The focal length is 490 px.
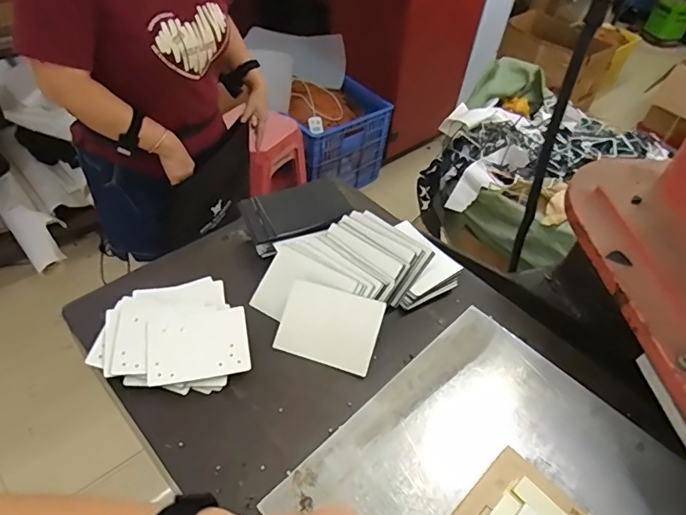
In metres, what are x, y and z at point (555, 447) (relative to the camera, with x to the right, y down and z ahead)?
(0.204, 0.182, 0.466)

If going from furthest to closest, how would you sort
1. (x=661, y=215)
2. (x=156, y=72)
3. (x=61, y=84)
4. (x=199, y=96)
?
1. (x=199, y=96)
2. (x=156, y=72)
3. (x=61, y=84)
4. (x=661, y=215)

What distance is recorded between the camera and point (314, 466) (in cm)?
42.8

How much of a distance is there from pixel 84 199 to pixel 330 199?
1340mm

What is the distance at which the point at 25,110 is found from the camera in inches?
66.05

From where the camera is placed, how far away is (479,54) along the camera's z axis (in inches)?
92.88

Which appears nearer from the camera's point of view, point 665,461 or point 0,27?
point 665,461

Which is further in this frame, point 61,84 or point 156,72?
point 156,72

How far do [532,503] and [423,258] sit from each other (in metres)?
0.282

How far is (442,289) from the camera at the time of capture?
608mm

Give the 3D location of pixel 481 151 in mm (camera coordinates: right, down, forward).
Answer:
(355, -272, 1246)

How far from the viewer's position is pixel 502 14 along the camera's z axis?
7.525ft

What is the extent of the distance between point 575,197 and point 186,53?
0.752 m

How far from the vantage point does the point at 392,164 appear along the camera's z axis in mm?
2435

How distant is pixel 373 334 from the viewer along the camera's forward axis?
52.8cm

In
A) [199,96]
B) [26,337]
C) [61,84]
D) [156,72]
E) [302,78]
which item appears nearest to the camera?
[61,84]

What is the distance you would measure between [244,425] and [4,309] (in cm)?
149.2

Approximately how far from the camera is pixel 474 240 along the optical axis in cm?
129.9

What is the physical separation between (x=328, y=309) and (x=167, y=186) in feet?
2.298

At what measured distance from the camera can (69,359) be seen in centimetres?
150.1

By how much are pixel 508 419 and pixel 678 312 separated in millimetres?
190

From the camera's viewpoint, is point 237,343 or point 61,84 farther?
point 61,84

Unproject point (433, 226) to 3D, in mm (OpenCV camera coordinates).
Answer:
(256, -88, 1382)
